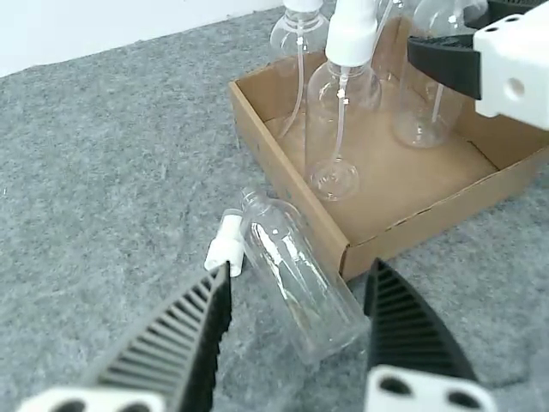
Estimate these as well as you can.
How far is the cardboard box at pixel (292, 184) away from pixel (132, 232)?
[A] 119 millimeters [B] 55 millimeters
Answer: [A]
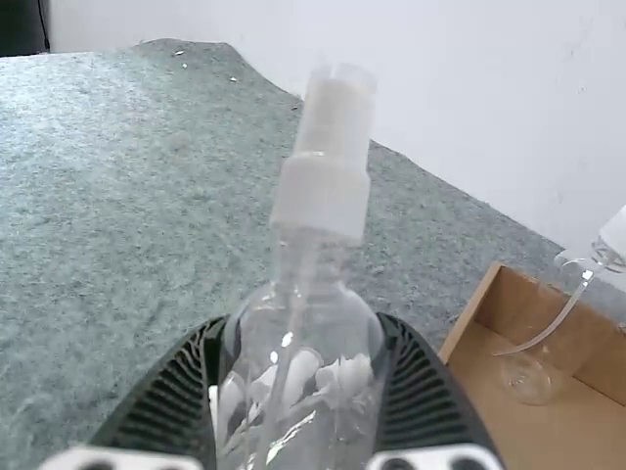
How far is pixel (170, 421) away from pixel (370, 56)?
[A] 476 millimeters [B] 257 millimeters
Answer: [A]
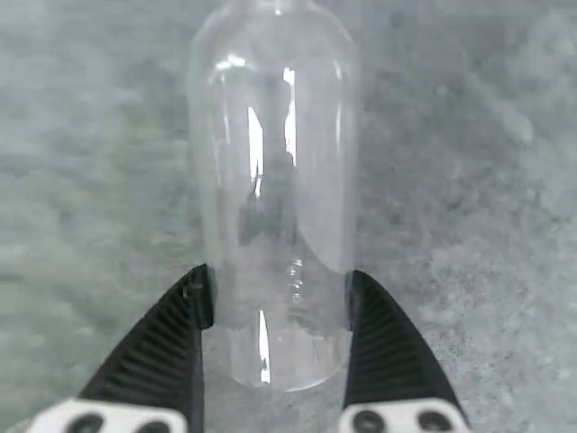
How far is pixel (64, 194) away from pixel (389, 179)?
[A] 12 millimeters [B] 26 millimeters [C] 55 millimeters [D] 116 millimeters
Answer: [D]
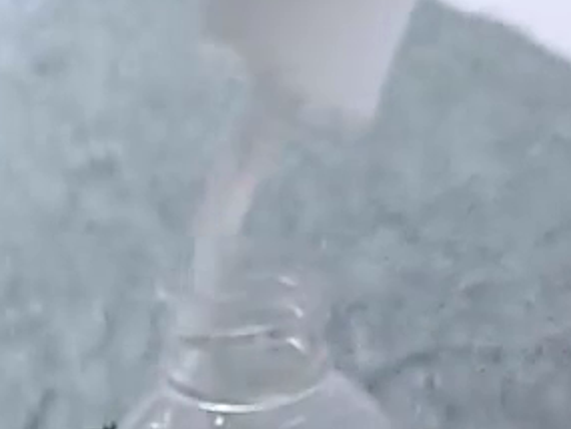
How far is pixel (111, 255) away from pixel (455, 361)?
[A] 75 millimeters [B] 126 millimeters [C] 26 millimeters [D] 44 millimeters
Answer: [B]
